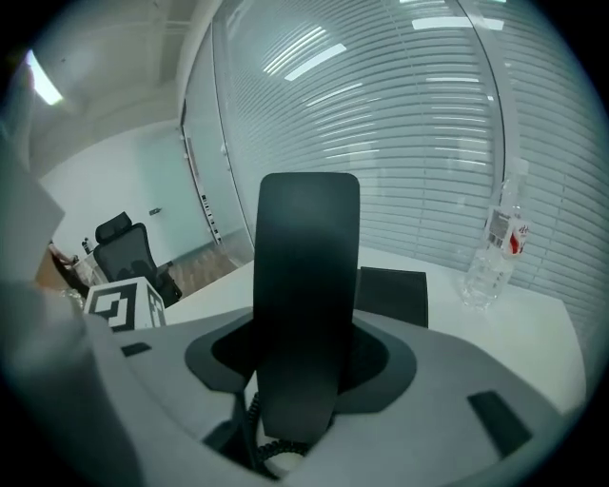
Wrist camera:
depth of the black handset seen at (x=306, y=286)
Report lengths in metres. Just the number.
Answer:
0.075
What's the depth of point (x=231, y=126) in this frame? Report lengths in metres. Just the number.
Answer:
0.608
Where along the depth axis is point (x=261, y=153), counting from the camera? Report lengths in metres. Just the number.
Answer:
0.549
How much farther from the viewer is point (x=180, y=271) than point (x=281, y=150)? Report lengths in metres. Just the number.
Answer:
1.291
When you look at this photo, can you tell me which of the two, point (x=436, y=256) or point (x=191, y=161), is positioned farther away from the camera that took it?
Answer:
point (x=191, y=161)
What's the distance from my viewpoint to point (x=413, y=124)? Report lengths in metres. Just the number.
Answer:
0.202
